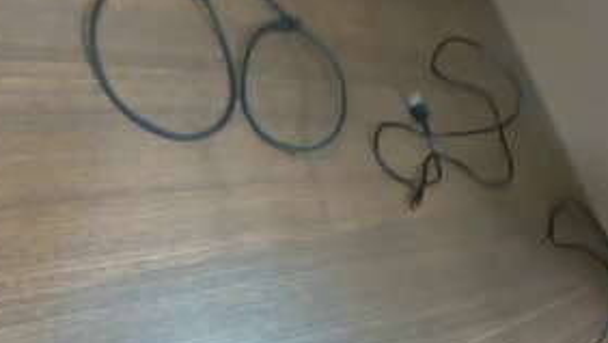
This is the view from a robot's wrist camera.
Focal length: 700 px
Am I right that pixel 139,162 is closer to the camera than pixel 399,234, or not? Answer yes or no.
Yes.

Distance to pixel 399,18 exceeds distance to pixel 289,65 by how much? (in metres) Just the number.
0.167

Which would the camera see as farther away: pixel 156,277 or pixel 346,331?
pixel 346,331

Now find how far pixel 139,162 is from pixel 374,283. (in metres) Just the number.
0.224

What is the distance between the camera and pixel 374,283? (in metres) Just the number.
0.580

how far pixel 399,18 from pixel 399,234
(in metres) Just the number.
0.281

How long would a straight line from pixel 346,331 to pixel 156,277 be? (in metres) Just the number.
0.167

